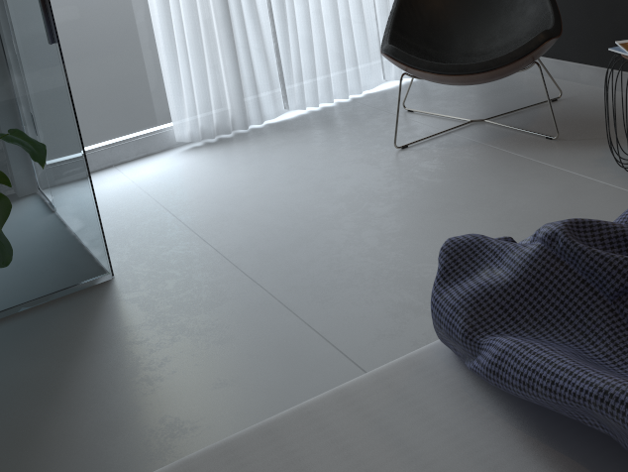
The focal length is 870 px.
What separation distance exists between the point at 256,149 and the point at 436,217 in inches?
49.4

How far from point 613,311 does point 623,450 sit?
197 mm

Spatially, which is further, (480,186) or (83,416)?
(480,186)

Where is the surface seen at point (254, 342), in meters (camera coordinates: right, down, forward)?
(-0.17, 0.30, 2.54)

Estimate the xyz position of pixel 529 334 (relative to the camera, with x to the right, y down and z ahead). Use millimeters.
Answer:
(330, 148, 1379)

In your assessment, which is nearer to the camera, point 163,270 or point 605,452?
point 605,452

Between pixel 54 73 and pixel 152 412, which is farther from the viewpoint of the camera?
pixel 54 73

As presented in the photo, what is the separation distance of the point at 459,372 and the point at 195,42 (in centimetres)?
296

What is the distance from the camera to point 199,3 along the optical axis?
13.4 feet

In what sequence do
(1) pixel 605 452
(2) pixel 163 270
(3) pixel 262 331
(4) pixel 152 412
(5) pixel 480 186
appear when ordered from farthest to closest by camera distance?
(5) pixel 480 186 → (2) pixel 163 270 → (3) pixel 262 331 → (4) pixel 152 412 → (1) pixel 605 452

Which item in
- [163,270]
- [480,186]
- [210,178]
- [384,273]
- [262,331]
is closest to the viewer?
[262,331]

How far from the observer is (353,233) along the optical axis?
310 cm

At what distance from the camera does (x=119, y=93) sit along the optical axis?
4.14m

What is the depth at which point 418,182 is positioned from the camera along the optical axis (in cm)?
343

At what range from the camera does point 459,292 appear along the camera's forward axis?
1.48 meters

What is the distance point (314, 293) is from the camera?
2.75 m

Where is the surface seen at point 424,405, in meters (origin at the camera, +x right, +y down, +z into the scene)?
(0.17, 0.26, 1.44)

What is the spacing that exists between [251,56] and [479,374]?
125 inches

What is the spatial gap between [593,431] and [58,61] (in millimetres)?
2039

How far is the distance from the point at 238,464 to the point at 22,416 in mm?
1201

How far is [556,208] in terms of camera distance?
3.04 metres

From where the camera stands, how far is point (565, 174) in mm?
3301

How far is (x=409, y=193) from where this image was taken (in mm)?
3345
